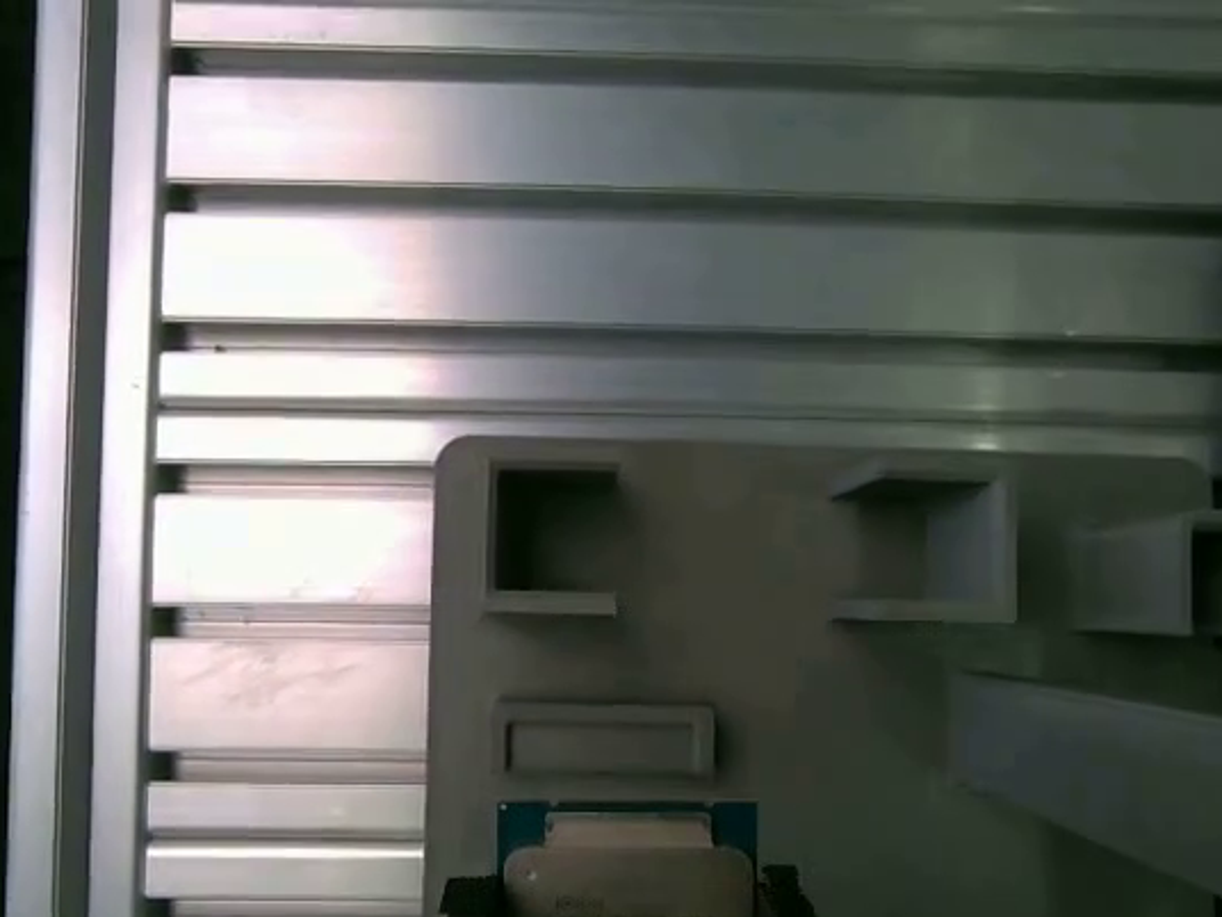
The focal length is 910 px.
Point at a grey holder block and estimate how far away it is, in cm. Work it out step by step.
Position in the image: (1211, 571)
Edges: (1184, 514), (1184, 635)
Apparent size = 635 − 514 = 121 px
Real size ≈ 2.9 cm
Depth = focal length × real size ÷ apparent size = 910 × 2.9 ÷ 121 = 21.8 cm
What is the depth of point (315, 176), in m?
0.256
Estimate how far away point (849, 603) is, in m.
0.232
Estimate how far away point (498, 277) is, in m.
0.257
